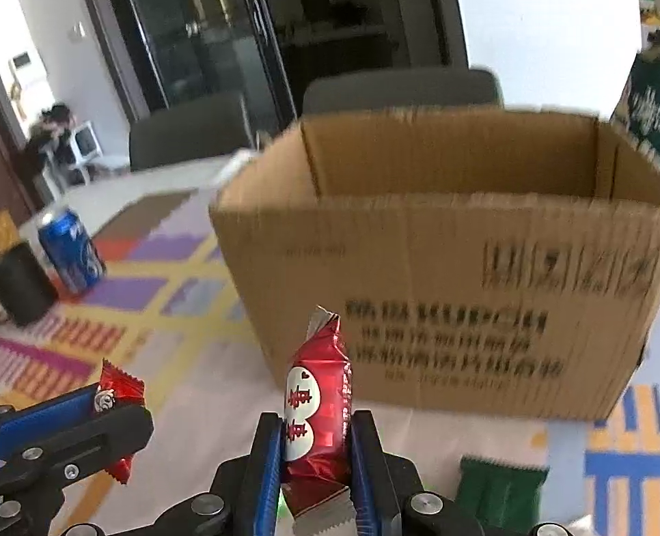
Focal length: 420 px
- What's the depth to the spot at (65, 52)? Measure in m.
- approximately 1.651 m
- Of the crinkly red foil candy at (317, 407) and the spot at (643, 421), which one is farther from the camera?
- the spot at (643, 421)
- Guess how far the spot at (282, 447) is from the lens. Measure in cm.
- approximately 10.2 cm
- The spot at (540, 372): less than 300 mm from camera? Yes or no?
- yes
